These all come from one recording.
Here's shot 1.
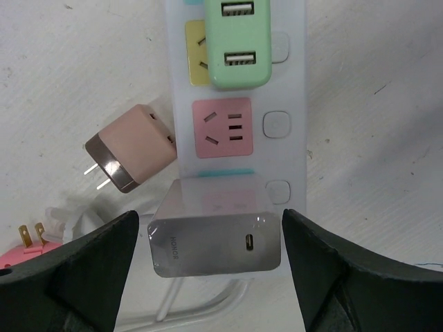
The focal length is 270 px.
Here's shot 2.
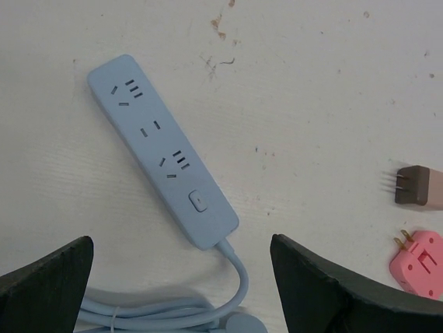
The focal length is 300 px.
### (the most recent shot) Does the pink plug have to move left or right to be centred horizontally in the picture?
left

